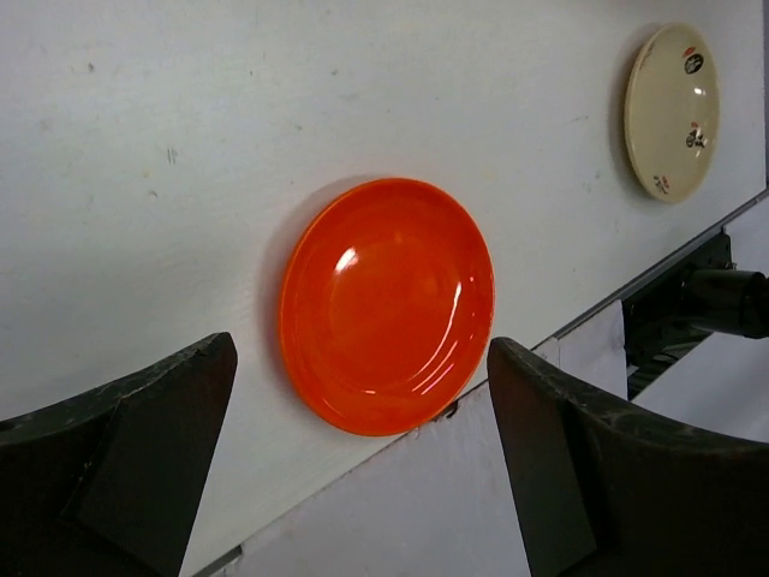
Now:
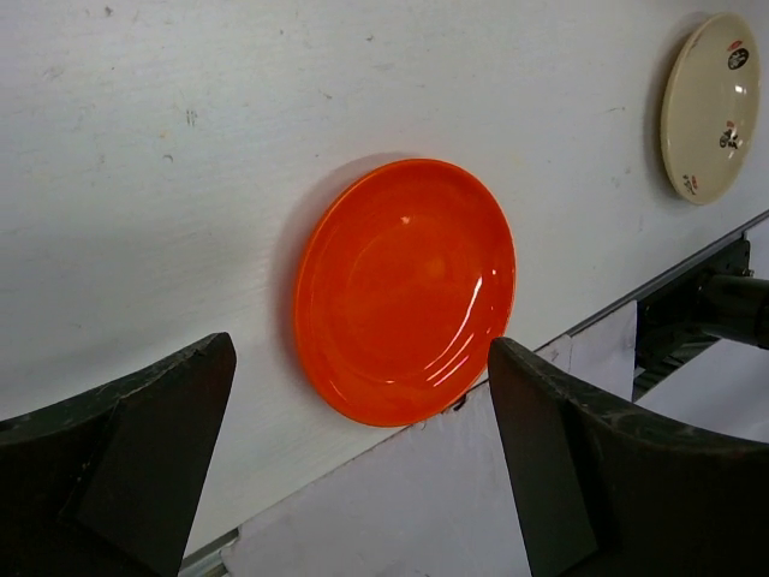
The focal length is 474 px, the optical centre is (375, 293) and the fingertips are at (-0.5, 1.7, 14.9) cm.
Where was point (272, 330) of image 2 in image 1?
[261, 349]
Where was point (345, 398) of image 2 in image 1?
[336, 410]
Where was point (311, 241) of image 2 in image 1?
[292, 261]
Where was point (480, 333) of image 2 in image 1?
[463, 340]
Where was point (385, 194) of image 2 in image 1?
[358, 213]
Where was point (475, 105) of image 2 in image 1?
[440, 125]
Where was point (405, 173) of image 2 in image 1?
[376, 193]
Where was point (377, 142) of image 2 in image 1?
[349, 166]
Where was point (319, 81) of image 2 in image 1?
[289, 114]
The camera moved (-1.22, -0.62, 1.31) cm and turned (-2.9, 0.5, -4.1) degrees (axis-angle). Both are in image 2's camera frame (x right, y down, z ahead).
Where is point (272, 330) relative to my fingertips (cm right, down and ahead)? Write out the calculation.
Match in image 1: (261, 349)
Lens distortion: small
With the camera's turn undone = (261, 349) rotated by (2.9, -0.5, 4.1) degrees = (254, 317)
Disparity in x = 254 - 272 = -18 px
Pixels from centre = 254 - 375 = -121 px
Depth = (focal length × move right - pixels from centre × move ahead) / disparity = (474 × (-1.22) - (-121) × 1.31) / (-18) = (-578.28 - (-158.51)) / (-18) = -419.77 / (-18) = 23.3 cm
Right of the camera = (x - centre x) × depth / focal length = (272 - 375) × 23.3 / 474 = -5.1 cm
Down from the camera = (y - centre y) × depth / focal length = (330 - 293) × 23.3 / 474 = 1.8 cm
Offset = (right, down, depth) - fingertips = (-5.1, 1.8, 23.3) - (-0.5, 1.7, 14.9) = (-4.6, 0.1, 8.4) cm
If I closed now, would that point be between the fingertips? no
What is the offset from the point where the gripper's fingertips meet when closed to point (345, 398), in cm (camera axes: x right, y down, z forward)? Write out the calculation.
Match in image 1: (336, 410)
Lens distortion: small
With the camera's turn undone = (336, 410) rotated by (2.9, -0.5, 4.1) degrees = (325, 382)
Disparity in x = 325 - 345 = -20 px
Pixels from centre = 325 - 375 = -50 px
Depth = (focal length × move right - pixels from centre × move ahead) / disparity = (474 × (-1.22) - (-50) × 1.31) / (-20) = (-578.28 - (-65.5)) / (-20) = -512.78 / (-20) = 25.6 cm
Right of the camera = (x - centre x) × depth / focal length = (345 - 375) × 25.6 / 474 = -1.6 cm
Down from the camera = (y - centre y) × depth / focal length = (398 - 293) × 25.6 / 474 = 5.7 cm
Offset = (right, down, depth) - fingertips = (-1.6, 5.7, 25.6) - (-0.5, 1.7, 14.9) = (-1.1, 4.0, 10.7) cm
If I closed now, would that point be between the fingertips? no
